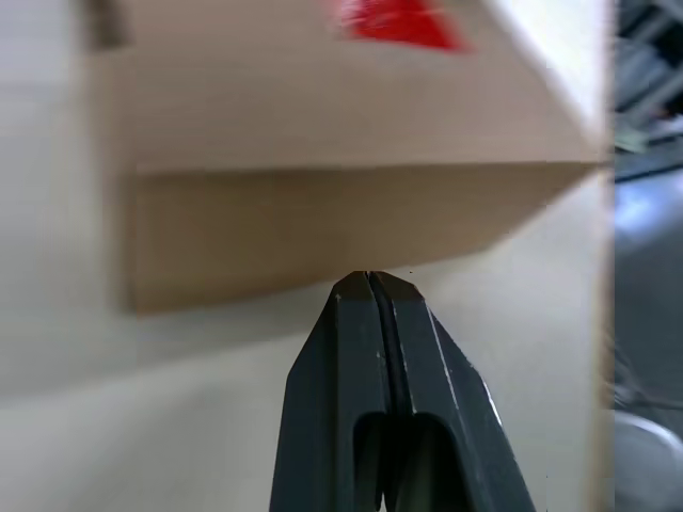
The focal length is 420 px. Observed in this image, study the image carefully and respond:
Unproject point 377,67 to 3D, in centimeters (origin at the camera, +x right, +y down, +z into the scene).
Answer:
(0.8, -4.2, 9.3)

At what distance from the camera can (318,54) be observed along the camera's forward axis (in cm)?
8.7

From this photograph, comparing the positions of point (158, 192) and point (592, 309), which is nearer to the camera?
point (158, 192)

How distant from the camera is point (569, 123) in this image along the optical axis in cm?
11.6

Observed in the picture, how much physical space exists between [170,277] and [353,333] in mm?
41

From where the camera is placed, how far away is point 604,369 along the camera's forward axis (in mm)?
149

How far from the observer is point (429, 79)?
0.326 feet

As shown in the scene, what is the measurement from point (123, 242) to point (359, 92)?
0.176 feet

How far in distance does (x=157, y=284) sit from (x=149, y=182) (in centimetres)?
3.0

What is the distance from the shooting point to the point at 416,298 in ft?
0.252

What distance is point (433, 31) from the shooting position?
11.2 centimetres

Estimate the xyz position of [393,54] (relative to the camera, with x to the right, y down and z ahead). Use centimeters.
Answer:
(1.2, -4.8, 9.8)

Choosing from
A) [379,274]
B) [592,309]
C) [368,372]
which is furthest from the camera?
[592,309]

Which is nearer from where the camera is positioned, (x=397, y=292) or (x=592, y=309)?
(x=397, y=292)

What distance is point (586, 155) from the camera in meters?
0.112

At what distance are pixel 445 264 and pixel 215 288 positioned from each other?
7.9cm

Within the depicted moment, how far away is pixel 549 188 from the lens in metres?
0.121

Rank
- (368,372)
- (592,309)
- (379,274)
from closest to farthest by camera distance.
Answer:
(368,372), (379,274), (592,309)

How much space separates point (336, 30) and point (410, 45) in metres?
0.021

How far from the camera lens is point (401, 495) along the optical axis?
6.3 cm

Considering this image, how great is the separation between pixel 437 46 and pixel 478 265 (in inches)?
2.92

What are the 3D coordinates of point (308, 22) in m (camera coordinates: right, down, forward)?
(-0.007, -0.052, 0.091)
